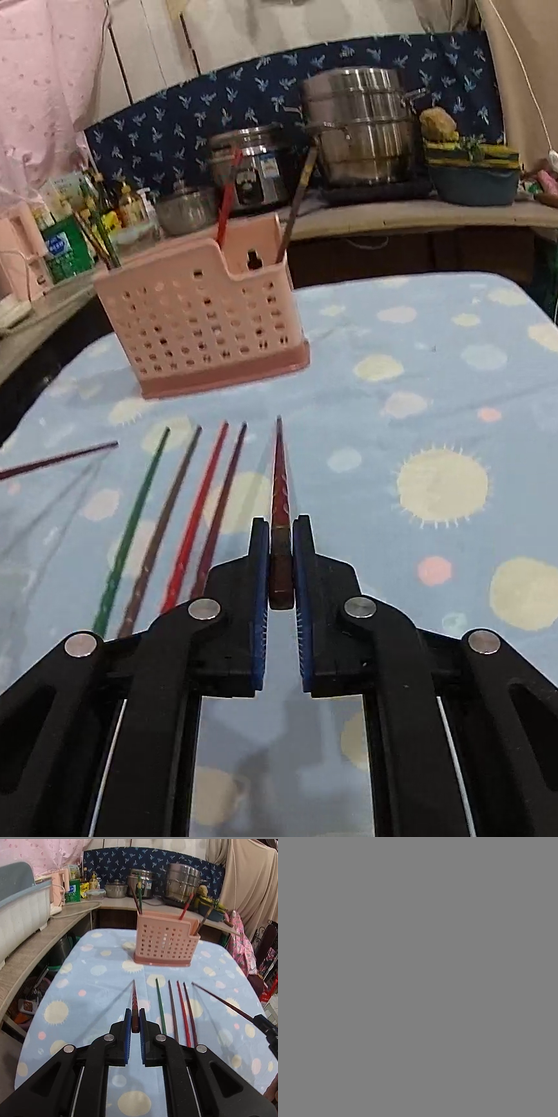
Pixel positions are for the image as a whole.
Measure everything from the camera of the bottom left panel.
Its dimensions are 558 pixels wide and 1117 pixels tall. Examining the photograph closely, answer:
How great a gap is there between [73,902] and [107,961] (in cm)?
61.7

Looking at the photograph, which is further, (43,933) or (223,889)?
(223,889)

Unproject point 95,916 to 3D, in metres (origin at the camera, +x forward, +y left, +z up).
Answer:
(0.834, 0.306, 0.444)

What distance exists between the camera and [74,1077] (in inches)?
1.81

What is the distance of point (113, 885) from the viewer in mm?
818

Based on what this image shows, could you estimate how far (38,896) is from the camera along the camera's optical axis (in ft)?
0.875

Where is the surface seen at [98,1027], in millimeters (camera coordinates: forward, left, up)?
(236, 79, -97)

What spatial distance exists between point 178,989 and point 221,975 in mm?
201

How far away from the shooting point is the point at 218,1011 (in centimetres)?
28.6

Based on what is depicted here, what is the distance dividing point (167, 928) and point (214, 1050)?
309mm

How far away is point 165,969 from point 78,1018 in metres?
0.266

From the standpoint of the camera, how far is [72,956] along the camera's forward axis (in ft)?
1.254

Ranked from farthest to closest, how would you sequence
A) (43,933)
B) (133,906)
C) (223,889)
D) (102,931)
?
(223,889), (133,906), (102,931), (43,933)

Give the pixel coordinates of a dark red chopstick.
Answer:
(134,997)

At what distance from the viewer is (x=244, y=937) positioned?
847mm

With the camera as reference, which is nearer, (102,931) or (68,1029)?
(68,1029)

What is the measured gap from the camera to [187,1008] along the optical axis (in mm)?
289

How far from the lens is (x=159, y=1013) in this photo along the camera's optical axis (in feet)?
0.899
